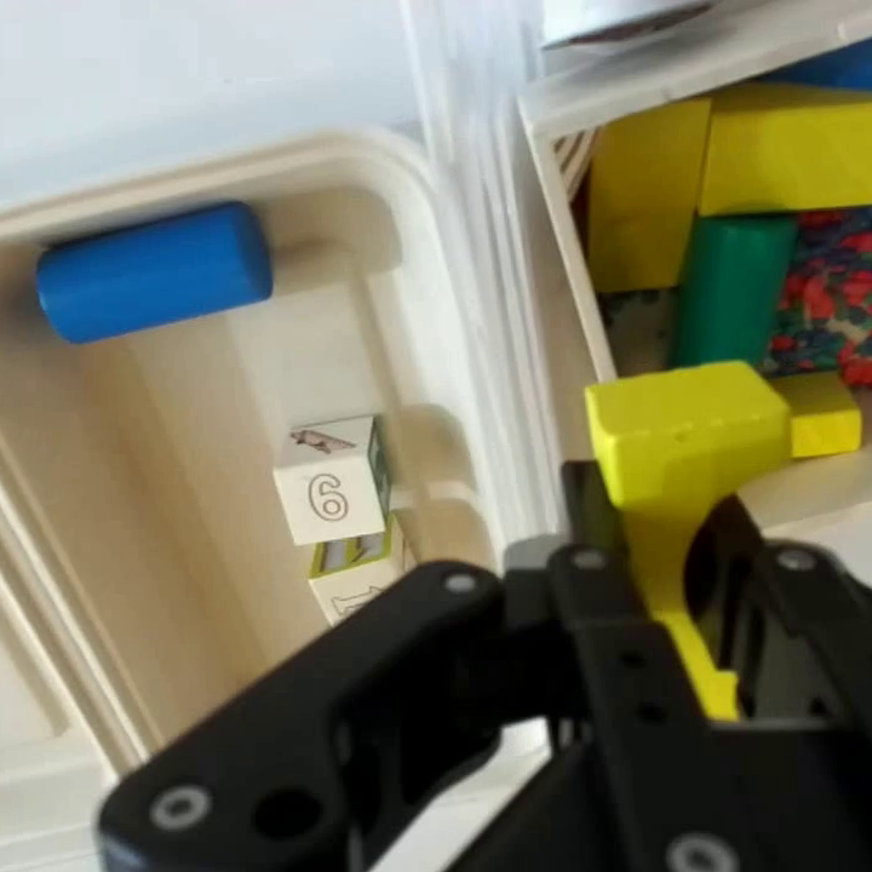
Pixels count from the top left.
If I stand where the camera is, which way do I move my hand to go from the yellow wooden brick @ (643, 183) to the blue cylinder @ (143, 276), left or right?
[A] left
[B] right
A
To retreat from the yellow wooden brick @ (643, 183), should a gripper at the image's centre head right or left in the picture?
[A] right
[B] left
B
